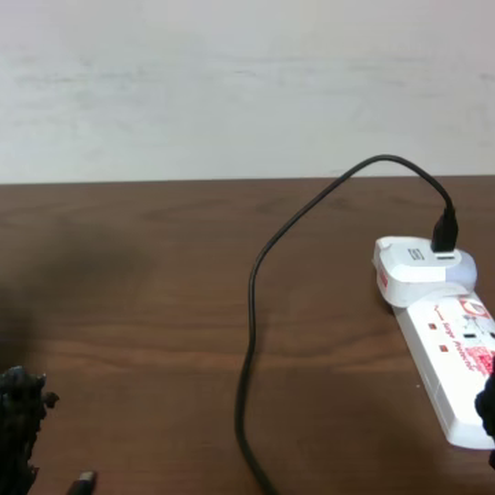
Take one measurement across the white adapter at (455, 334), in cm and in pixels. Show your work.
True span ≈ 6.1 cm
Edge pixels: (413, 353), (491, 318)
Span in pixels = √((491 − 413)² + (353 − 318)²) = 85 px
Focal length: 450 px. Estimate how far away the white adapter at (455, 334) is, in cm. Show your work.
Distance from the camera = focal length × true span ÷ span in pixels = 450 × 6.1 ÷ 85 = 32.3 cm
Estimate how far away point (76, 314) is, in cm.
38.4
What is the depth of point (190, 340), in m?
0.350
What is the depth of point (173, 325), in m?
0.367
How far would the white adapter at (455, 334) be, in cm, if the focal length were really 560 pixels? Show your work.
Distance from the camera = focal length × true span ÷ span in pixels = 560 × 6.1 ÷ 85 = 40.2 cm
